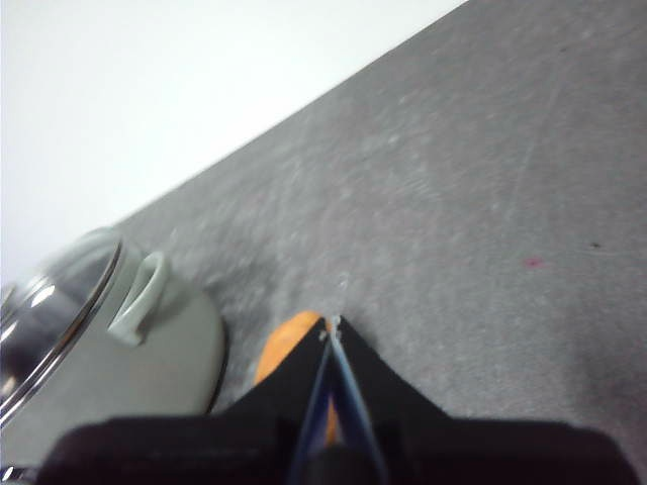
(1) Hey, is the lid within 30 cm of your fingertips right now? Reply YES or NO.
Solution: NO.
